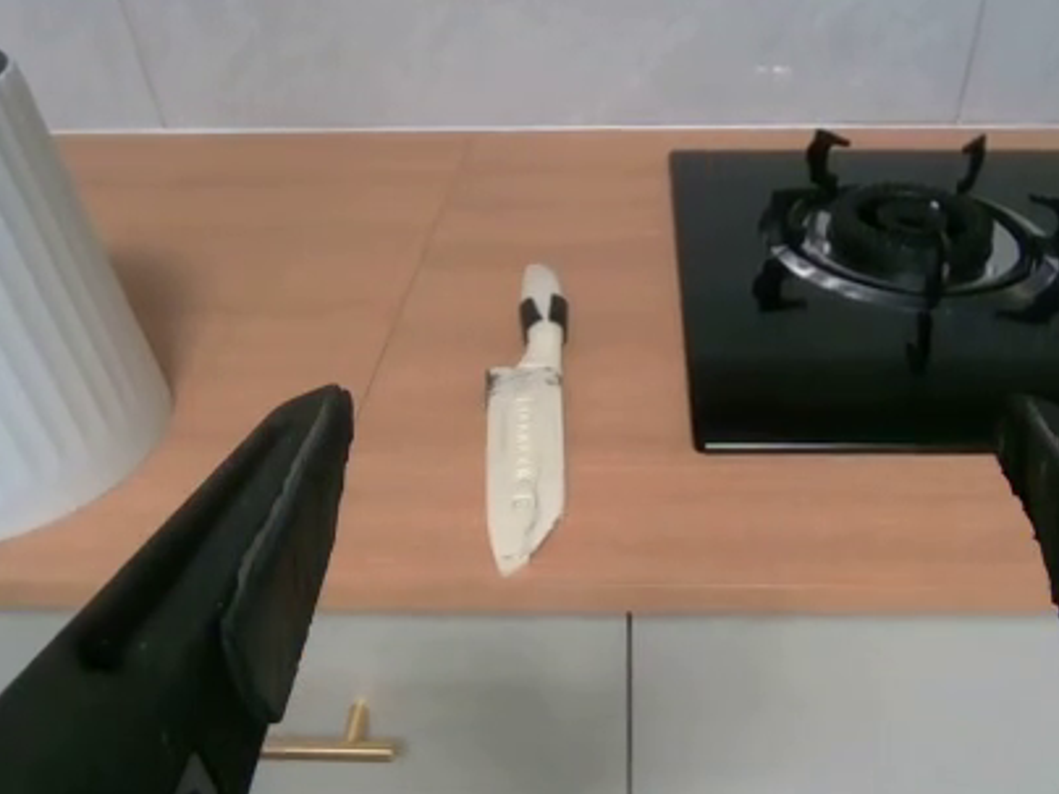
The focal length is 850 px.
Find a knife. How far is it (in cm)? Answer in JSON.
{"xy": [525, 389], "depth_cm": 46.4}
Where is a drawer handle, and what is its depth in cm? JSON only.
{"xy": [355, 748], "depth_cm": 48.8}
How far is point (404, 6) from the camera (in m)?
0.778
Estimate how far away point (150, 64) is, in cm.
81.8
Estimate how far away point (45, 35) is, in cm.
80.2
